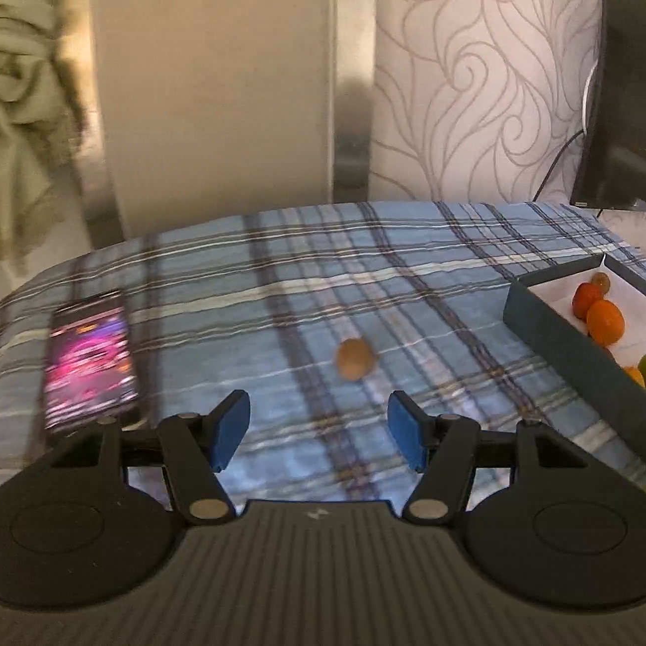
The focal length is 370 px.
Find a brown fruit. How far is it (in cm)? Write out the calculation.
Position in the image: (357, 358)
Edges: (343, 341), (365, 376)
Size in pixels = √((365 - 343)² + (376 - 341)²) = 41 px
True size ≈ 2.6 cm
Distance from the camera = focal length × true size / size in pixels = 370 × 2.6 / 41 = 23.5 cm
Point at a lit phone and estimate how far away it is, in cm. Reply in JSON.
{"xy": [89, 358], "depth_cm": 23.3}
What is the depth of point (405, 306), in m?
0.30
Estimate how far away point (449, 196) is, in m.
0.60
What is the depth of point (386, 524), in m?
0.06
